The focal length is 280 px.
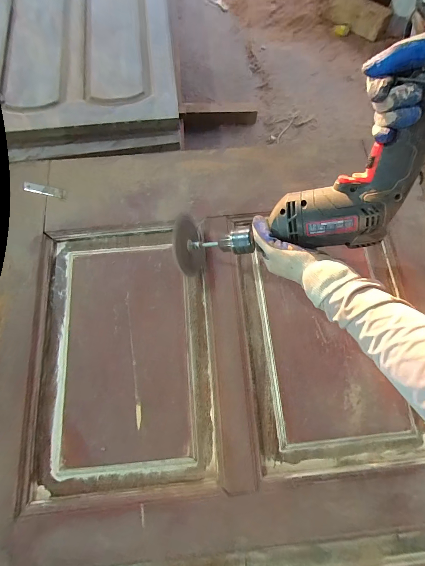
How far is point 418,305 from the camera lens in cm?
49.2

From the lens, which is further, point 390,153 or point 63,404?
point 63,404

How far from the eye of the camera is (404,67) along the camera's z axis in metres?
0.279

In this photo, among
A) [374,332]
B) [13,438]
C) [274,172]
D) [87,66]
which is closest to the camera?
[374,332]

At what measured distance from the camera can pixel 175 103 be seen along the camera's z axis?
1.197 m

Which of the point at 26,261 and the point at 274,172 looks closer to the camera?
the point at 26,261

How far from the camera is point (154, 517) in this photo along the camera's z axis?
1.328 feet

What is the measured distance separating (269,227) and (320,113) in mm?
1568

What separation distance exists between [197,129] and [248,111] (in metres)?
0.293

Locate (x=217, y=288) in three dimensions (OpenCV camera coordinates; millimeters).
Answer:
(8, 9, 510)

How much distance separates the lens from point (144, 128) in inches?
46.66

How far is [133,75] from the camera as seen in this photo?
3.797 ft

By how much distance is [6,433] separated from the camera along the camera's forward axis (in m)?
0.426

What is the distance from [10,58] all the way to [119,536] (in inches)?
67.80

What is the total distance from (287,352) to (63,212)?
1.625ft

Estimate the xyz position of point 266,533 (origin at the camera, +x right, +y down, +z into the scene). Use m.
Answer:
(0.078, 0.362, 0.407)

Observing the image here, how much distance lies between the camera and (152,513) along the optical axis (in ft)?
1.333

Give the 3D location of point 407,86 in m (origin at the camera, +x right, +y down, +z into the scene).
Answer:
(0.190, -0.191, 0.274)

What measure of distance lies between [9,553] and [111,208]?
0.548 m

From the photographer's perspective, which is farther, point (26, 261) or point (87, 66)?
point (87, 66)

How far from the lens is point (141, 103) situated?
115.8 cm

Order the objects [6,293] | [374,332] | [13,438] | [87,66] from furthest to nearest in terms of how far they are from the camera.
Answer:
[87,66]
[6,293]
[13,438]
[374,332]

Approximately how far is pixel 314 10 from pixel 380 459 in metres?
2.594
